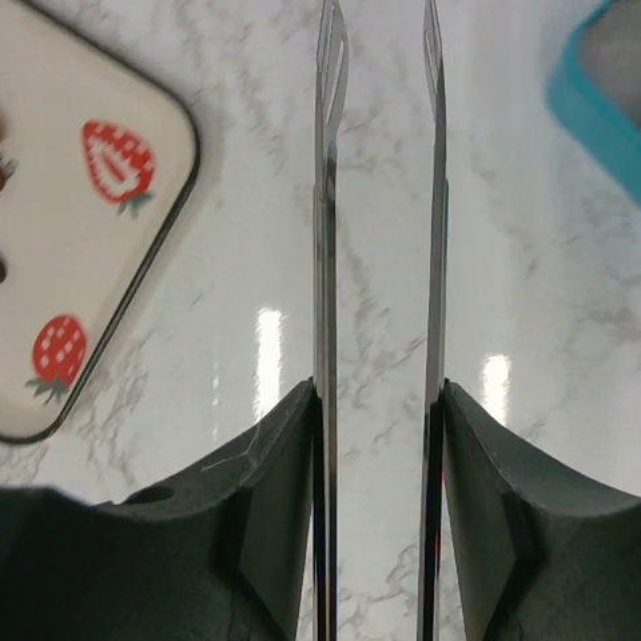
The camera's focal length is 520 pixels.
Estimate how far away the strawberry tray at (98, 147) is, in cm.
33.4
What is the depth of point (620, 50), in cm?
30.2
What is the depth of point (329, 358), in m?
0.34
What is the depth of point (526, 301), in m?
0.32
